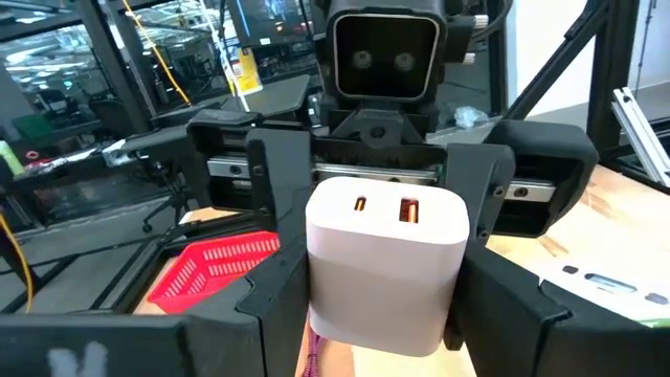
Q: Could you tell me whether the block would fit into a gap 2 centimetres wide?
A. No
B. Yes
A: A.
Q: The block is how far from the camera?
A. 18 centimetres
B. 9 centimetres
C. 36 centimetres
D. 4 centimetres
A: B.
